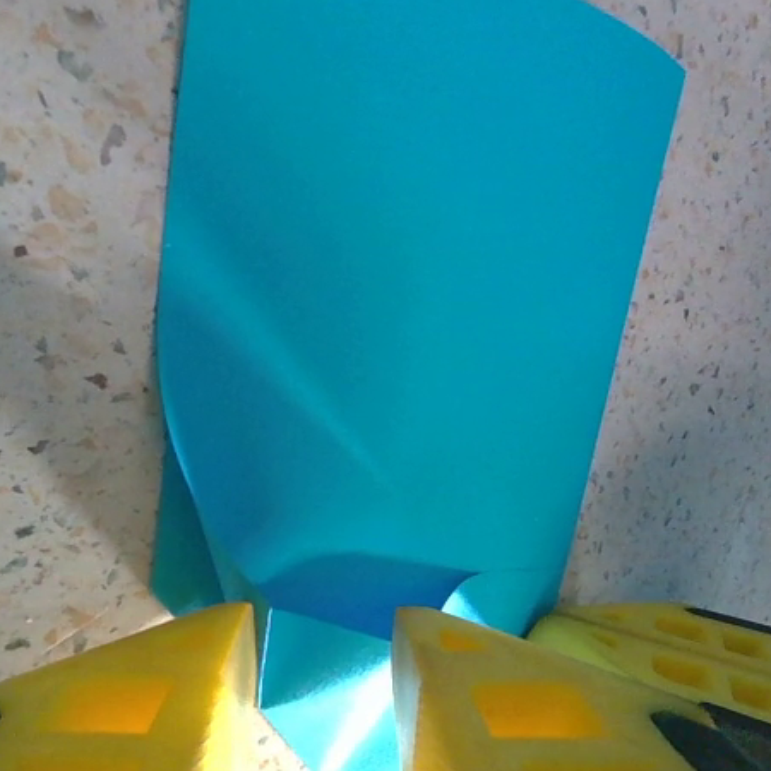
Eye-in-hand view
The sideways correction needed to align the end effector with the cyan-blue paper located at [413, 175] is 1.4 cm to the right.
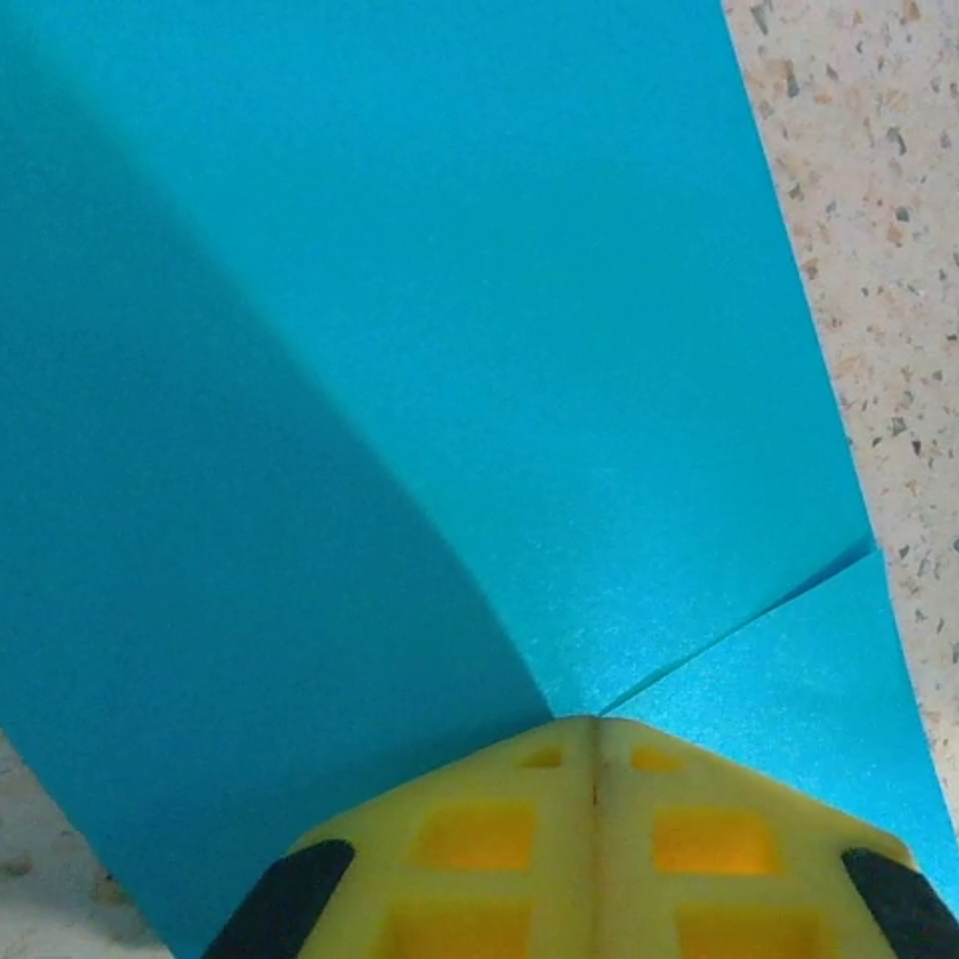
The sideways correction needed to align the end effector with the cyan-blue paper located at [394, 424] is 2.1 cm to the left.
